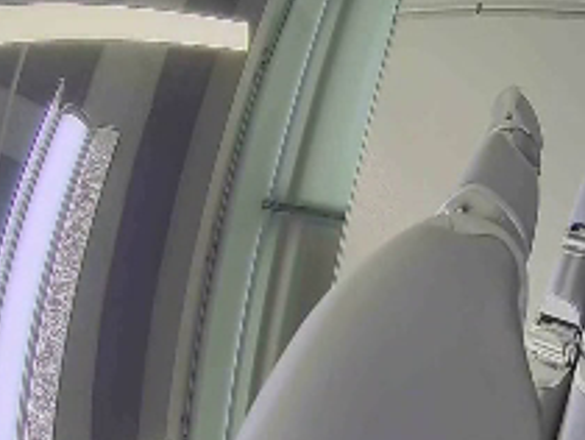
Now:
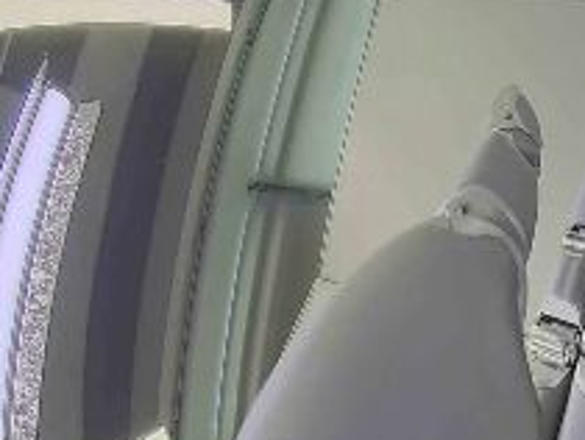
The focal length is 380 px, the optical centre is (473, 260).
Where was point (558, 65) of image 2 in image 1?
[574, 93]
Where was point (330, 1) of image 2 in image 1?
[345, 24]
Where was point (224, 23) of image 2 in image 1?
[240, 43]
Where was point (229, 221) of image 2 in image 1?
[242, 240]
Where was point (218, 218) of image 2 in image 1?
[231, 237]
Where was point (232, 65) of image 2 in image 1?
[247, 86]
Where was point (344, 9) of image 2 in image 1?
[358, 32]
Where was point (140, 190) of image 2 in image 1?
[154, 206]
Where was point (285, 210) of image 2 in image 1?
[298, 230]
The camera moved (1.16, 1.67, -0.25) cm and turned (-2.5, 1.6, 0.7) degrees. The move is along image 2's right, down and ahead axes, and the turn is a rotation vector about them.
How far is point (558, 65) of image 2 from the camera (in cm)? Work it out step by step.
Match in image 1: (574, 93)
Lens distortion: too large to triangulate
Depth ≈ 101.2 cm
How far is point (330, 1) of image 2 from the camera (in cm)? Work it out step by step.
Match in image 1: (345, 24)
Lens distortion: too large to triangulate
Depth ≈ 173.5 cm
